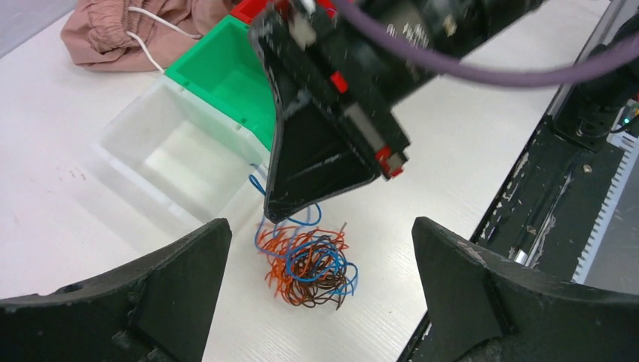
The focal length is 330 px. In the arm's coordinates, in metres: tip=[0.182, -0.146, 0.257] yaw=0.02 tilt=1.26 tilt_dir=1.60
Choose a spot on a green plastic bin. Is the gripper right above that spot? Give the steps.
Green plastic bin: pixel (218, 71)
Going straight down, the gripper lands at: (324, 276)
Error right in the picture ≈ -0.148 m
Error up in the picture ≈ 0.279 m
Picture right, in the arm's axes = (cos(yaw), sin(yaw)) = (cos(0.02), sin(0.02)) = (1.000, 0.020)
Picture up, in the arm's axes = (-sin(yaw), cos(yaw)) = (-0.020, 1.000)
Move = error right × picture right + error up × picture up = -0.148 × (1.000, 0.020) + 0.279 × (-0.020, 1.000) = (-0.154, 0.276) m
New position = tip + move = (0.182, -0.146) + (-0.154, 0.276) = (0.028, 0.130) m
Length of the move = √((-0.154)² + 0.276²) = 0.316 m
Lined up (within 0.02 m)? 0.316 ≥ 0.02, so no
